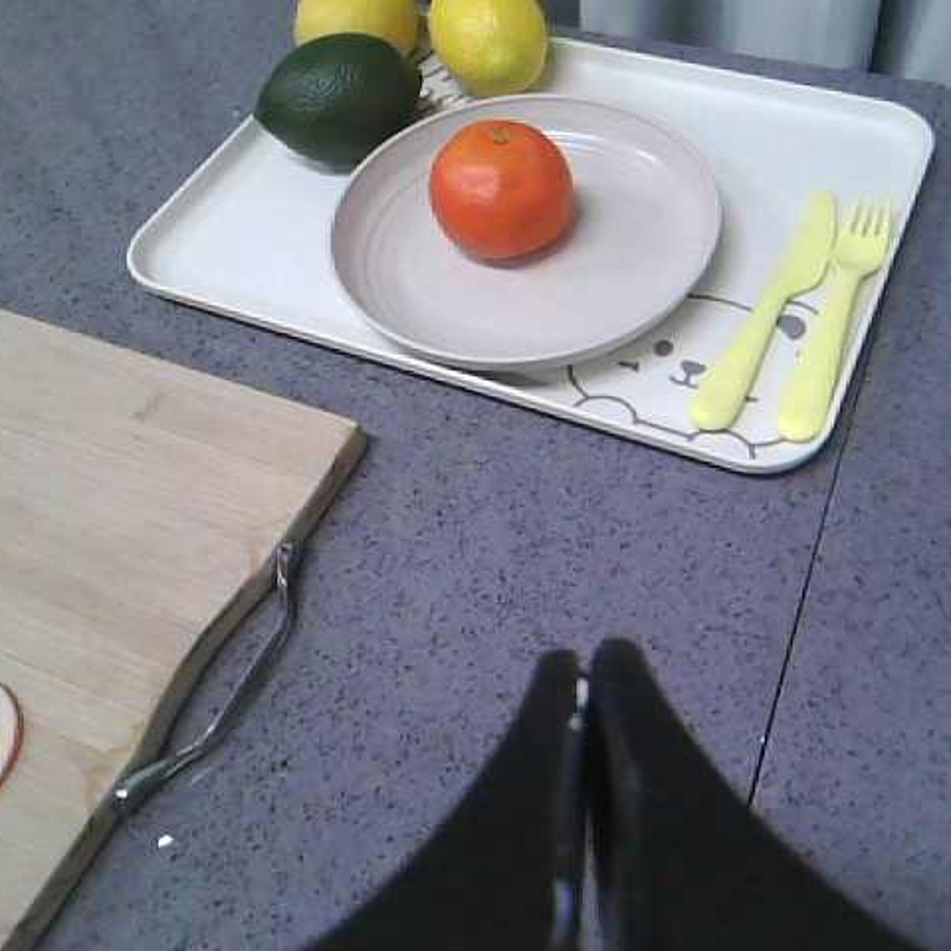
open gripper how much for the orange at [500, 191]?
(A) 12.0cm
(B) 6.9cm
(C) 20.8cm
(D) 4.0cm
B
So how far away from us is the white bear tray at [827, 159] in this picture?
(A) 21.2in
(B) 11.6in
A
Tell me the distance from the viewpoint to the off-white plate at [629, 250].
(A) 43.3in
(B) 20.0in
B
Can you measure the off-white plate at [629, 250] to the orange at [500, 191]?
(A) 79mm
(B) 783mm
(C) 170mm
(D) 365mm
A
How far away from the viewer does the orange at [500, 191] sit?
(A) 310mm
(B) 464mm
B
